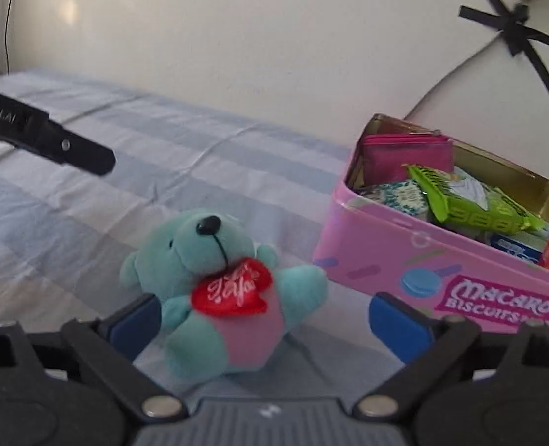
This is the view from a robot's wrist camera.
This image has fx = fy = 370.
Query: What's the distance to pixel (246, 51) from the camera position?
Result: Maybe 20.2 in.
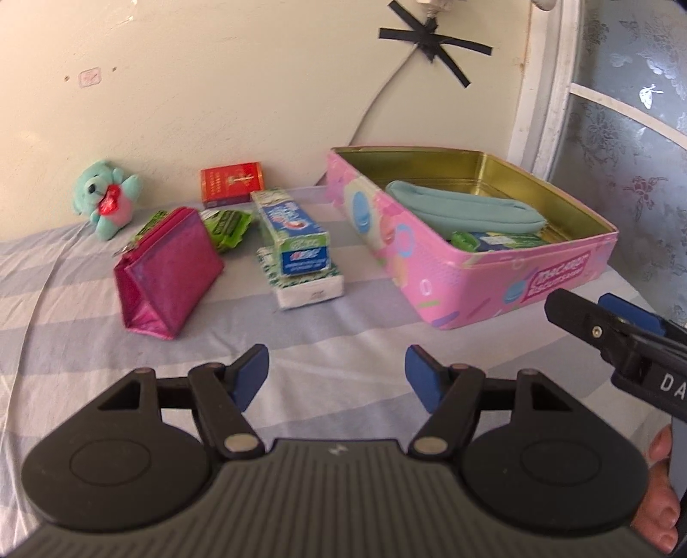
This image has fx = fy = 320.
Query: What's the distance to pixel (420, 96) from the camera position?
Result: Maybe 17.4 in.
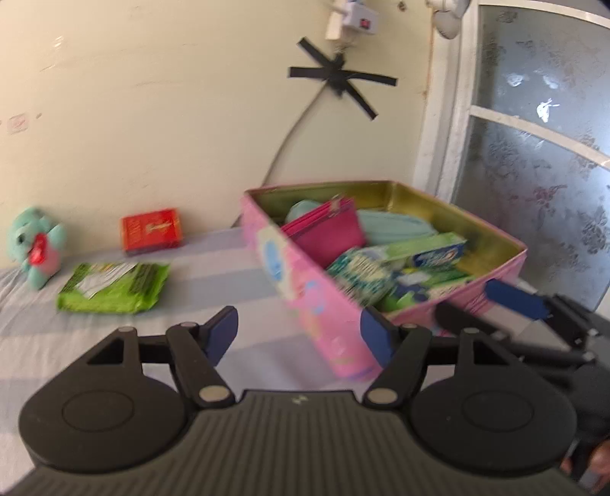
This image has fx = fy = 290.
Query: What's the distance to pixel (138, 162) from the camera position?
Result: Maybe 13.1 in.
